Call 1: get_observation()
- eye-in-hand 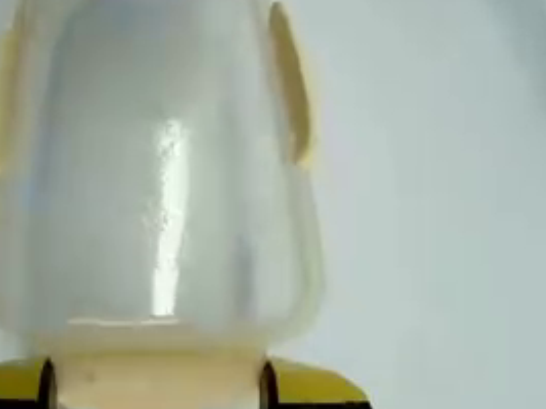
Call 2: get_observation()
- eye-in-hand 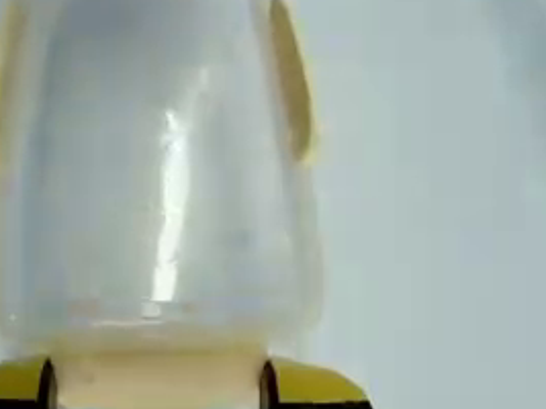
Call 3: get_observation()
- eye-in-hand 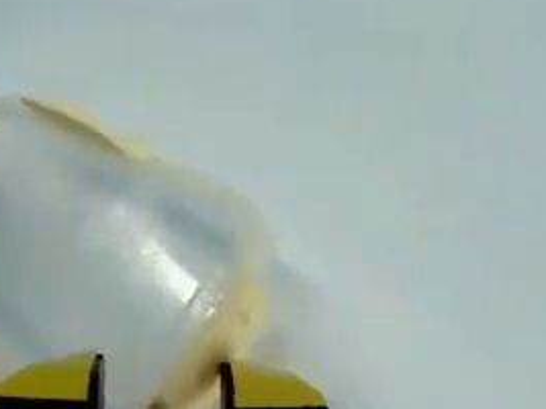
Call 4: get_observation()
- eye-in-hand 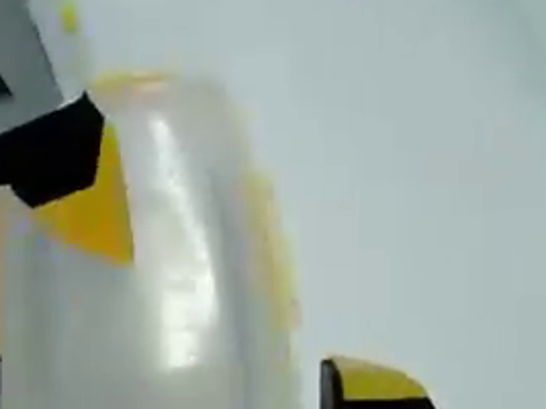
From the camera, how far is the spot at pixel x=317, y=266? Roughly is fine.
about 242 millimetres
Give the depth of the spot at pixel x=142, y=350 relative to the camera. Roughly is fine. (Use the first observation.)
about 114 millimetres
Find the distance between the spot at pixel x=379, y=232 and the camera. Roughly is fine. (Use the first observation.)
about 252 millimetres
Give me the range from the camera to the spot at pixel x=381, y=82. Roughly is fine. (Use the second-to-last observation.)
about 245 millimetres
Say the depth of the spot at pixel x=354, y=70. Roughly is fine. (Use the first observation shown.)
about 291 millimetres
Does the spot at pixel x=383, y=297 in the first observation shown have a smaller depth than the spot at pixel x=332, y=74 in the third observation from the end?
yes
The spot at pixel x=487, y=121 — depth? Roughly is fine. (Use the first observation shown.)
about 318 millimetres
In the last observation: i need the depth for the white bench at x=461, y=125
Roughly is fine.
about 313 millimetres
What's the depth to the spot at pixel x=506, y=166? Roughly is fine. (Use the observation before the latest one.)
about 211 millimetres
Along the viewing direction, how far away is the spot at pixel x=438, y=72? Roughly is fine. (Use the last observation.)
about 332 millimetres
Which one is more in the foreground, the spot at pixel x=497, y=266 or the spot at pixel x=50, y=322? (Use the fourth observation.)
the spot at pixel x=50, y=322
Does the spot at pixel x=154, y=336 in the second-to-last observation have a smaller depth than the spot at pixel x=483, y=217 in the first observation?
yes
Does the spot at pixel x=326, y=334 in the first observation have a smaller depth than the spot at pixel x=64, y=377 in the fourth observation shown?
no
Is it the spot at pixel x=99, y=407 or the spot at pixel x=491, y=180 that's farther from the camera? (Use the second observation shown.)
the spot at pixel x=491, y=180
